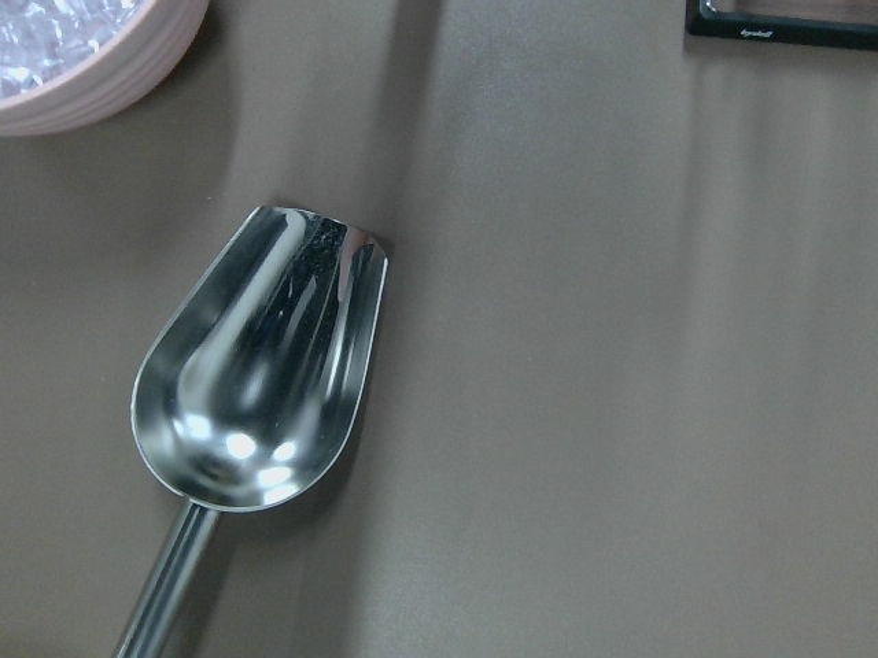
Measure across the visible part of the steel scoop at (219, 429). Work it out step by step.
Actual size ≈ 9.1 cm
Edge pixels: (139, 370), (304, 491)
Size in the image = √((304 - 139)² + (491 - 370)²) = 205 px
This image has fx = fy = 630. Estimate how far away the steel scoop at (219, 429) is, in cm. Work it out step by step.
Distance from the camera = focal length · actual size / size in the image = 630 · 9.1 / 205 = 28.0 cm
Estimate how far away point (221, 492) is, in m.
0.278
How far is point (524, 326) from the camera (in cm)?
32.2
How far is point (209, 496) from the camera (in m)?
0.272
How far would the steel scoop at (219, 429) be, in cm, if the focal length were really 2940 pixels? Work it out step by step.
Distance from the camera = focal length · actual size / size in the image = 2940 · 9.1 / 205 = 130.5 cm
